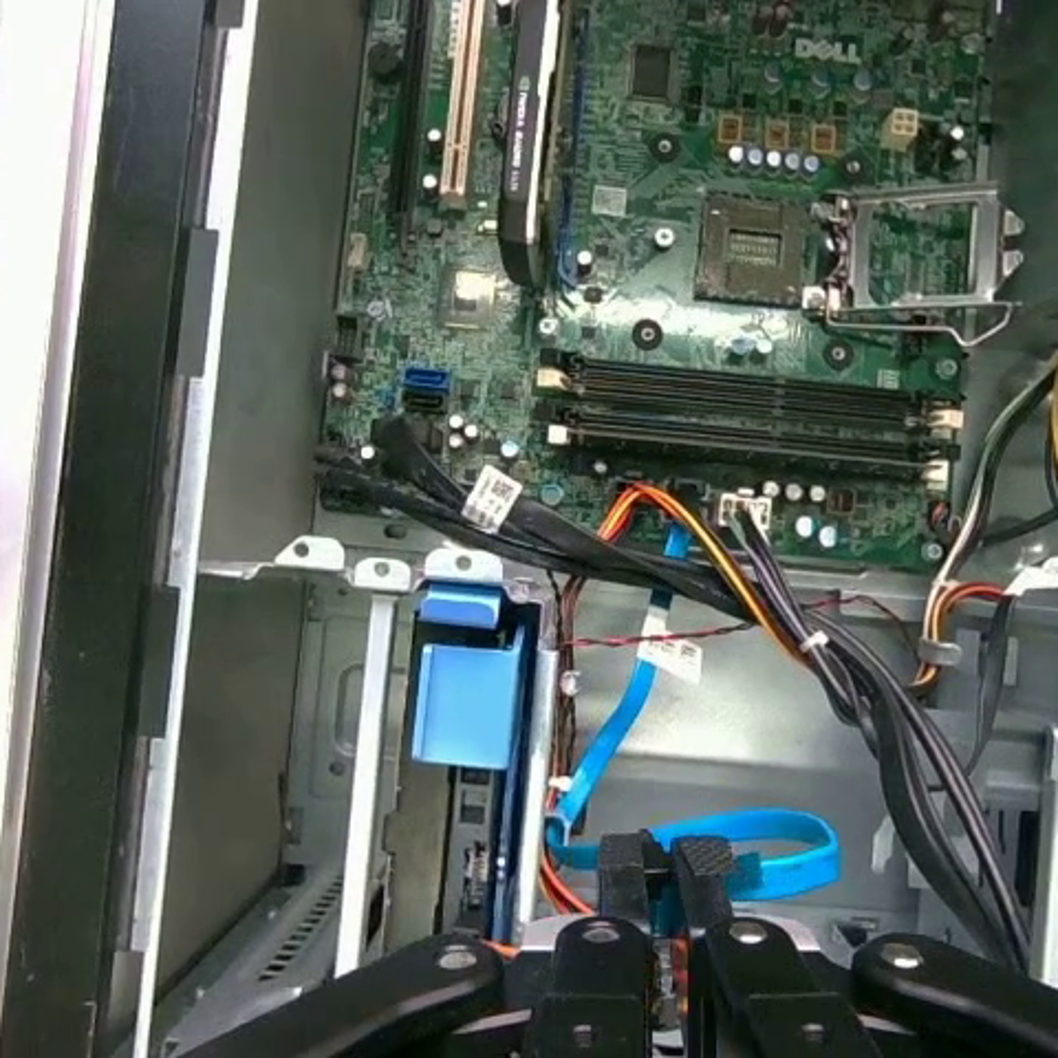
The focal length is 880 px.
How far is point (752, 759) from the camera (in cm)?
35.6
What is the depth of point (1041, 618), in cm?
26.0
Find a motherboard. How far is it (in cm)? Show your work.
Pixel: (620, 276)
Edge pixels: (352, 213), (993, 293)
Span in pixels = √((993 - 352)² + (293 - 213)²) = 646 px
Actual span ≈ 24.4 cm
Distance from the camera = focal length × actual span / span in pixels = 880 × 24.4 / 646 = 33.2 cm
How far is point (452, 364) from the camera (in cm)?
33.7
